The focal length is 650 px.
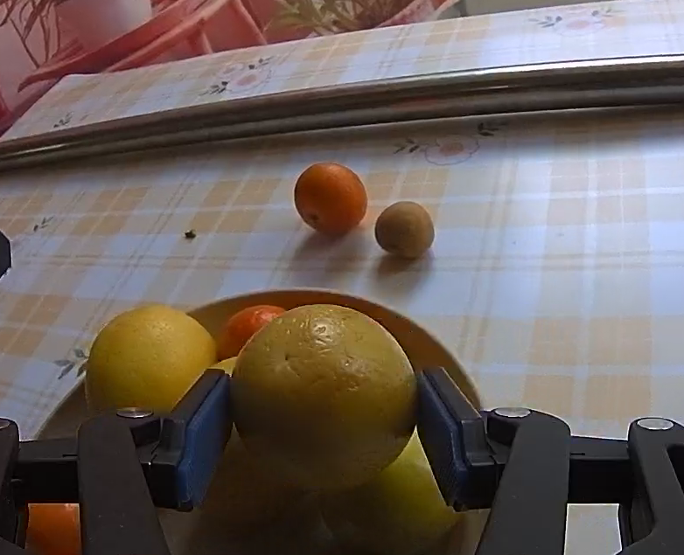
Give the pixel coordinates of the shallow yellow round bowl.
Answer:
[445, 346]

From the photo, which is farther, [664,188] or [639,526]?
[664,188]

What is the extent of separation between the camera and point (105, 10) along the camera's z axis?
79.8 cm

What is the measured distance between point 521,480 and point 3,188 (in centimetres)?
56.5

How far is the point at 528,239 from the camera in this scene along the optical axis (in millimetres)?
294

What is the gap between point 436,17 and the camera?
1.209m

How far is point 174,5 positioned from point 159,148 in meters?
0.502

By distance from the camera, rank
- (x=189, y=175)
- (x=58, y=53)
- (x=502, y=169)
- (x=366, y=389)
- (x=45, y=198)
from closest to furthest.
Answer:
(x=366, y=389) → (x=502, y=169) → (x=189, y=175) → (x=45, y=198) → (x=58, y=53)

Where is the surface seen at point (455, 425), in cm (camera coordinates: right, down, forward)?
(1.9, 2.5, 10.6)

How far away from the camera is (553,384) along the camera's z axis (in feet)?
0.778

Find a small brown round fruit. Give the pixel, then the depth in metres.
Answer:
(403, 229), 0.299 metres

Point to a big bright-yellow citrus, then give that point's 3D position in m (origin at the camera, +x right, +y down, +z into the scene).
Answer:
(150, 357), at (-0.072, 0.031, 0.238)

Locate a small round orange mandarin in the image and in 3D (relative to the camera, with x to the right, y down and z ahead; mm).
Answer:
(331, 198), at (-5, -39, 320)

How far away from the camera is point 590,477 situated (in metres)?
0.087

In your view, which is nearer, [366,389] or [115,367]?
[366,389]

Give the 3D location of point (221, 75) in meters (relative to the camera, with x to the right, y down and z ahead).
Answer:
(-0.105, -0.176, 0.547)

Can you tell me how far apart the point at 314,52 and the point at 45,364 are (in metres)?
0.335

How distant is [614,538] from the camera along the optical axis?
185 mm

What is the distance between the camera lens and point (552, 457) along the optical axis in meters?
0.083

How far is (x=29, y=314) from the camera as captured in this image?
0.376 metres

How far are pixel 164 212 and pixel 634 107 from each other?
295mm
